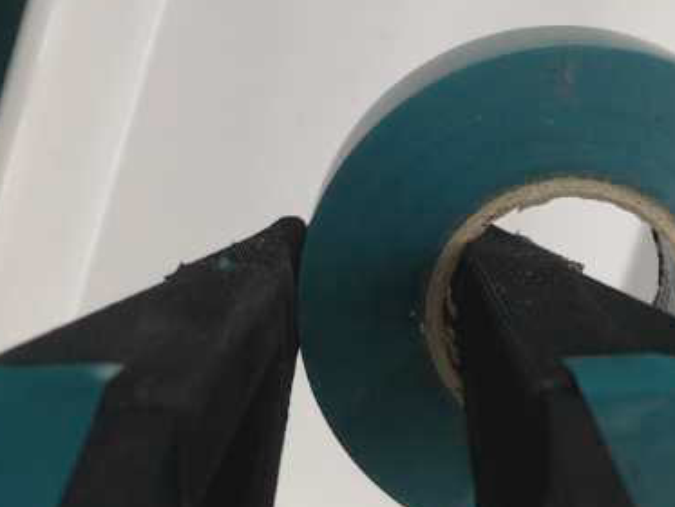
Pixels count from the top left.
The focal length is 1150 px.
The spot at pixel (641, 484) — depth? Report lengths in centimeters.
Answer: roughly 8.4 cm
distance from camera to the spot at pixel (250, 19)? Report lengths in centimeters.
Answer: roughly 34.9 cm
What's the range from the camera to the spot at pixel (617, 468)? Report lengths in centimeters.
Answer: roughly 8.6 cm
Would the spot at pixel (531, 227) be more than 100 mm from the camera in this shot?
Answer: yes
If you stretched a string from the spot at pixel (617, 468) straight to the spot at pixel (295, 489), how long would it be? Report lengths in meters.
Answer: roughly 0.285 m
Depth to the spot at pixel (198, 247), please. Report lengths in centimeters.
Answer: roughly 35.6 cm
